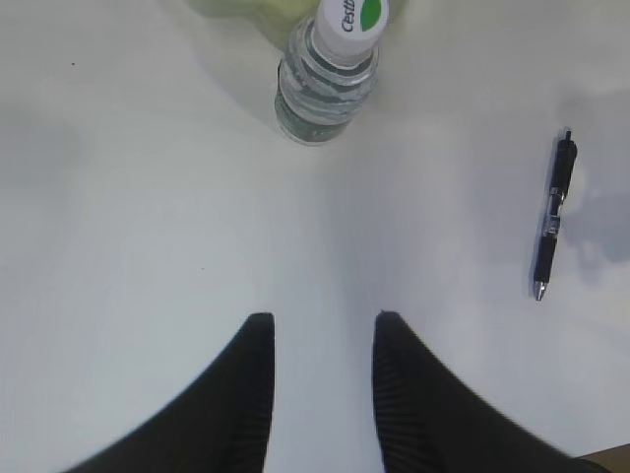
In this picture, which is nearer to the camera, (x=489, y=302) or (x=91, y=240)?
(x=91, y=240)

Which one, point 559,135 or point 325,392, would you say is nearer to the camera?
point 325,392

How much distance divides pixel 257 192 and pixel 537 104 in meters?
0.254

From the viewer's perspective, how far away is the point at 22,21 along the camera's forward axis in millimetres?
375

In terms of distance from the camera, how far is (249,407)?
0.278ft

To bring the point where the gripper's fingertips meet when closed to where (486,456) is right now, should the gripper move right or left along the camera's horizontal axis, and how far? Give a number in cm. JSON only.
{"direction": "right", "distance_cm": 2.0}

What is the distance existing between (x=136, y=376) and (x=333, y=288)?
16.6 cm

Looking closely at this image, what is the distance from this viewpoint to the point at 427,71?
41.2cm

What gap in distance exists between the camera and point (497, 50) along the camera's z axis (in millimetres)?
420

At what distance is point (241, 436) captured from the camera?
0.251 ft

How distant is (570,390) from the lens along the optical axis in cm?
41.3

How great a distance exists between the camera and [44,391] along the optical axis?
36.5 cm

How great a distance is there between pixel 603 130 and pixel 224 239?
1.118 ft

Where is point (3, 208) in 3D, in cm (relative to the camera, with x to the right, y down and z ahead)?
(-23.4, -0.9, 36.8)

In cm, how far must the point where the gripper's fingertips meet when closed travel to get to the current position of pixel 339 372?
28.5

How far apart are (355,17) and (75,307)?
0.970 ft

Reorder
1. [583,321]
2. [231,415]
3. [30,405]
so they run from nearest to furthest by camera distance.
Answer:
1. [231,415]
2. [30,405]
3. [583,321]

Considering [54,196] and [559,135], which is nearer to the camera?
[54,196]

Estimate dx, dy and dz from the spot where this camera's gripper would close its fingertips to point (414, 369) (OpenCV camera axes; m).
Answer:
(0.016, -0.008, -0.030)

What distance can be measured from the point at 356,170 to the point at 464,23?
159 mm

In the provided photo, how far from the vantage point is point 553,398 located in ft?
1.350

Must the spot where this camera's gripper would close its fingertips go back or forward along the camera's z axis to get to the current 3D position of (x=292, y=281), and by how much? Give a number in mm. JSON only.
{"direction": "forward", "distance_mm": 270}

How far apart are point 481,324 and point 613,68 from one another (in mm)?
255

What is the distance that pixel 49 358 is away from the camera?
0.366m

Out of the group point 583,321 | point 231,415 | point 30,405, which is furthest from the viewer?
point 583,321

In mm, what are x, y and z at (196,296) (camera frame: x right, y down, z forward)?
(-93, 59, 381)

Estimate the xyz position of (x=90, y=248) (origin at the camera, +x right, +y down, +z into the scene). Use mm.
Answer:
(-172, 22, 373)
